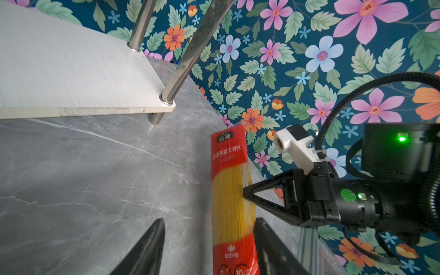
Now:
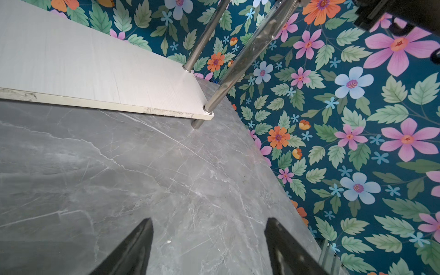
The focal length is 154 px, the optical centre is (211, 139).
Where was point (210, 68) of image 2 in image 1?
[169, 46]
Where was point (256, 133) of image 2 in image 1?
[228, 118]
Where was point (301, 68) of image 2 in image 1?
[270, 41]
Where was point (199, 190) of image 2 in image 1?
[165, 204]
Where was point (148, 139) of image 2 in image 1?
[82, 150]
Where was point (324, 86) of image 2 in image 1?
[294, 60]
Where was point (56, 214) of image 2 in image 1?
out of view
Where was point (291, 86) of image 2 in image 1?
[261, 63]
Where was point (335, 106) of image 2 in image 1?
[306, 81]
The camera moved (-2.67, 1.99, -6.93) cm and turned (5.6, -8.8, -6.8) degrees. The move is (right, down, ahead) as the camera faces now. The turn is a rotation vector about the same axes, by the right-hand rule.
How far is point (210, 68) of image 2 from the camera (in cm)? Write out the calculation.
Same point in image 1: (169, 46)
Lens distortion: small, but non-square pixels can throw off triangulation
Estimated depth ≈ 69.8 cm
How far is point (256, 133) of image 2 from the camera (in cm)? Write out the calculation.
Same point in image 1: (228, 118)
Lens distortion: small
Without the rotation = (228, 118) rotated by (-5.6, 8.8, 6.8) degrees = (254, 136)
Shift in y = 136 − 133 = 3 px, too small to triangulate
Estimated depth ≈ 69.9 cm
